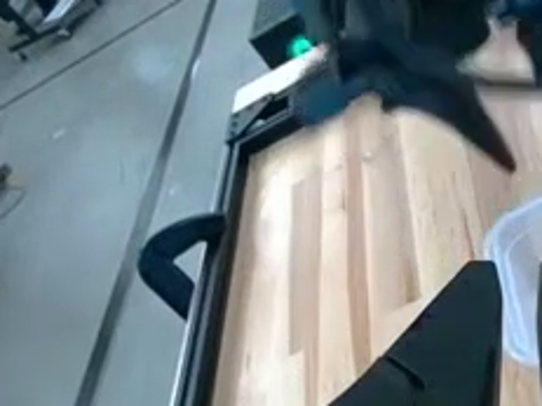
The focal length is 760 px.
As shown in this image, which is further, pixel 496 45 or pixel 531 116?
pixel 496 45

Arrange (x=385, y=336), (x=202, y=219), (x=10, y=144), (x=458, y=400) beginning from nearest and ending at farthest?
(x=458, y=400)
(x=385, y=336)
(x=202, y=219)
(x=10, y=144)

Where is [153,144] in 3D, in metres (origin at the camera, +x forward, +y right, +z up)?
(3.758, -0.518, 0.276)

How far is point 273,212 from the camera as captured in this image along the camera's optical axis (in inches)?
30.04

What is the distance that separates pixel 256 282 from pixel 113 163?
10.752 ft

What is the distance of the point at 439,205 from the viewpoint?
1.983 feet

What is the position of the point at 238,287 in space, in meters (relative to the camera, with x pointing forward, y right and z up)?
(0.705, -0.025, -0.074)

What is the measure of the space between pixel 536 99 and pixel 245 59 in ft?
10.880

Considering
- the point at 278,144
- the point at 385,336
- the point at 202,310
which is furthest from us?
the point at 278,144

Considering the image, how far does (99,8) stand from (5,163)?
5.744 ft

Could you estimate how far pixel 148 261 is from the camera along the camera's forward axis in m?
0.769

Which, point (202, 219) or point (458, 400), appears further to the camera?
point (202, 219)

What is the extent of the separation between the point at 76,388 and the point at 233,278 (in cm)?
205.8

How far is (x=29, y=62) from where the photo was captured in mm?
5930

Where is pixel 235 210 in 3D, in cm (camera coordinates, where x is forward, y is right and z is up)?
(79.9, -3.1, -0.7)

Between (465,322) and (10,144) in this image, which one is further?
(10,144)

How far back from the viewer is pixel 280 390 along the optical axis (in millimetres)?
572

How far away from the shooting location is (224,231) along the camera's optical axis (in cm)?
76.5

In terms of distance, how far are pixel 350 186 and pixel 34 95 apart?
5.122 metres

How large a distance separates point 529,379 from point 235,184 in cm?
45.2

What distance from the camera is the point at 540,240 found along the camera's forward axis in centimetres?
48.3

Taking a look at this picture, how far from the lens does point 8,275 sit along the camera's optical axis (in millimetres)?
3647

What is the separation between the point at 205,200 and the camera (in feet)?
9.956
